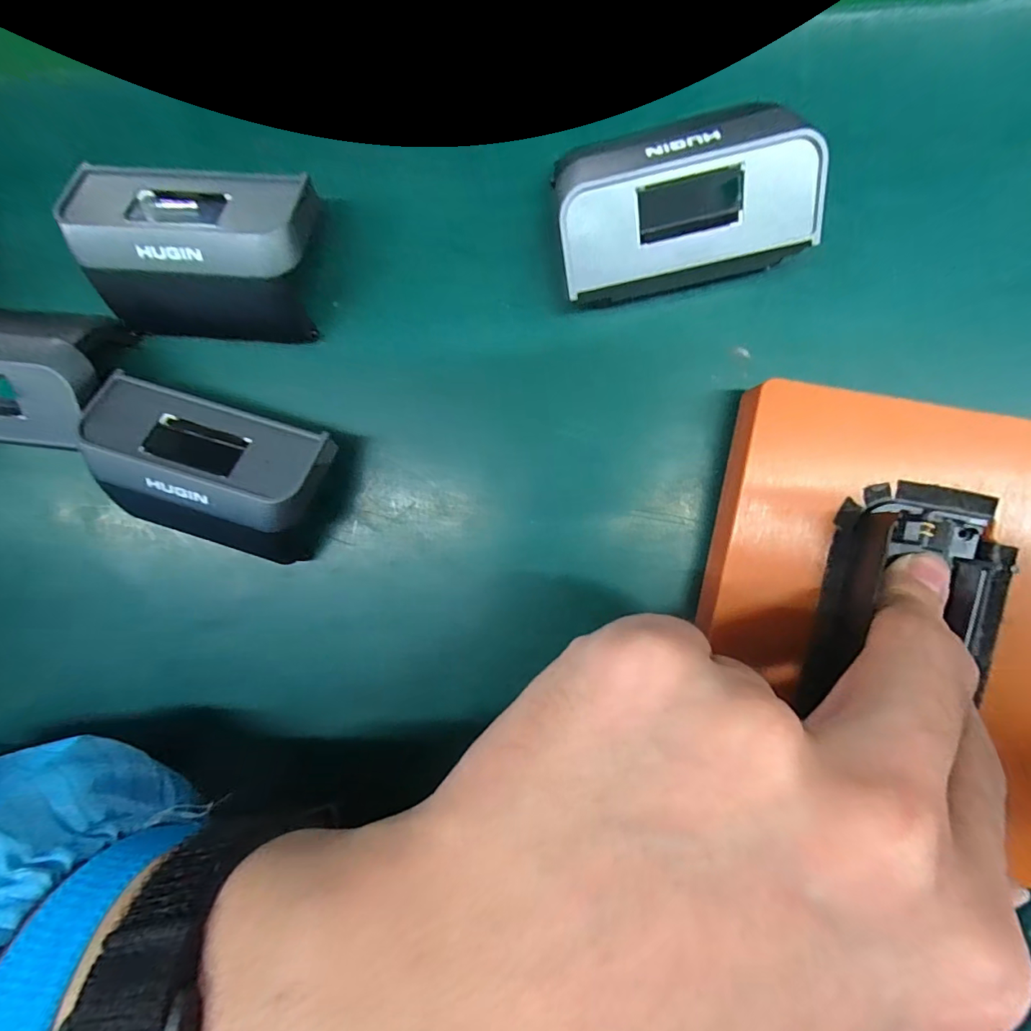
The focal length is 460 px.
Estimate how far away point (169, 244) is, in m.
0.14
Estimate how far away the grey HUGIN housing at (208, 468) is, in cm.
15.6
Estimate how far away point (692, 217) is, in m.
0.12
